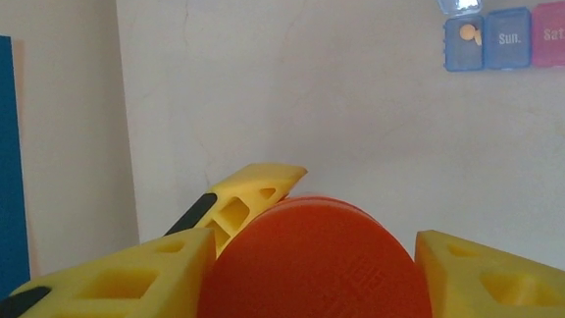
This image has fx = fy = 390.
The pale pill is the target; the vertical direction the round orange cap at (314,278) needs to travel in the image is up.
For the pale pill to get to the round orange cap at (314,278), it must be dragged across the image to the left.
Moving the round orange cap at (314,278) over to the containers at (535,32) requires a horizontal shift in the frame to the right.
